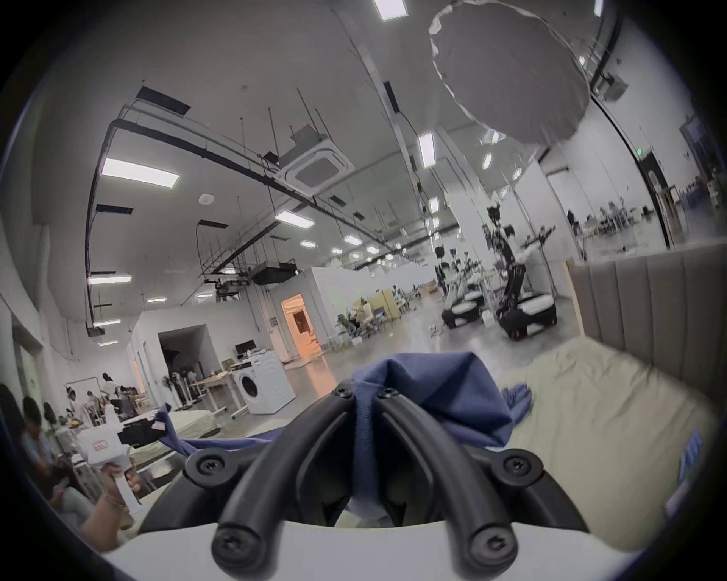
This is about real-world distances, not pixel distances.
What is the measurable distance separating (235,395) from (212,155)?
3.723m

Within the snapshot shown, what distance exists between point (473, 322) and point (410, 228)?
5.909 metres

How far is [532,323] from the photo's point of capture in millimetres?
1849

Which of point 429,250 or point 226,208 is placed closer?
point 226,208

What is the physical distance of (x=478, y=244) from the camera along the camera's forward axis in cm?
534.6

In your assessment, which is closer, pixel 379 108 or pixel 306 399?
pixel 306 399

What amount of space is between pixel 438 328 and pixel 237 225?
23.228ft

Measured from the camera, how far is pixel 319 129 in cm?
415.7

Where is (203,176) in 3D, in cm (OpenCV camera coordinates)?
(-387.7, -277.7, 378.1)

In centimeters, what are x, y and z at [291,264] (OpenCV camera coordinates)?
(-268.0, -97.8, 776.0)

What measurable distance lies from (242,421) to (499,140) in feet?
34.860

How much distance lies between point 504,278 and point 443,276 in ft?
5.695

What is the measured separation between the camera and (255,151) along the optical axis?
4.001m

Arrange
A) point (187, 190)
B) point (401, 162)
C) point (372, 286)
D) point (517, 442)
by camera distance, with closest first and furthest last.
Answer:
1. point (517, 442)
2. point (187, 190)
3. point (401, 162)
4. point (372, 286)

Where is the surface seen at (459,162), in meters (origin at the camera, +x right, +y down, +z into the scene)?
(2.900, -3.864, 5.312)

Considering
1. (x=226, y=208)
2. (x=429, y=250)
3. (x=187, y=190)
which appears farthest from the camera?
(x=429, y=250)

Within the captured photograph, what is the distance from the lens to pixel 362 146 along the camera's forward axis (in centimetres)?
528.9

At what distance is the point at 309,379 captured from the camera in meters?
4.156

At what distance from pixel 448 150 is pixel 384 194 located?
324.4 cm

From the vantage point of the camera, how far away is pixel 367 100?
3658 millimetres

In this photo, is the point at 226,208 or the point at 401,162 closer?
the point at 226,208

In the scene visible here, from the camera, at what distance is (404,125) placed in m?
4.758

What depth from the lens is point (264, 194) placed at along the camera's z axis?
5.662 m
